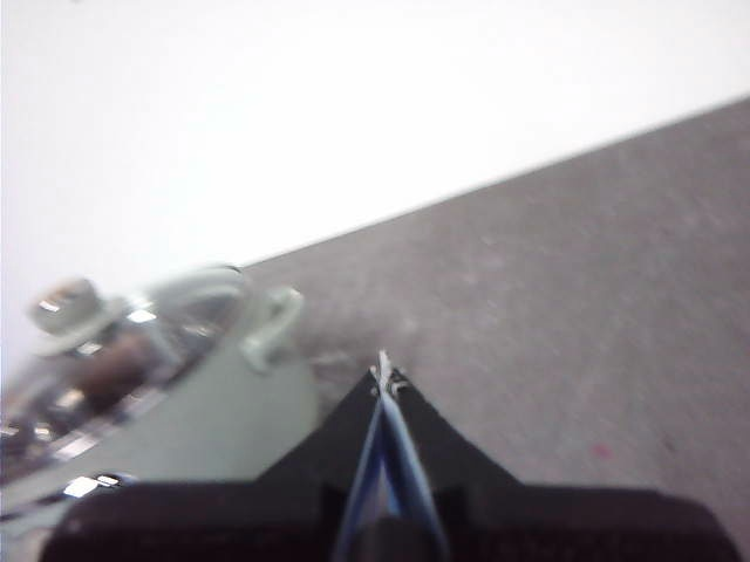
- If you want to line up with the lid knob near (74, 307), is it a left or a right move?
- Left.
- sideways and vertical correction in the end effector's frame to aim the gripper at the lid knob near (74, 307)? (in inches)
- Left: 8 in; down: 3 in.
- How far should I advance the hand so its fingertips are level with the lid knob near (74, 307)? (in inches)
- 9 in.
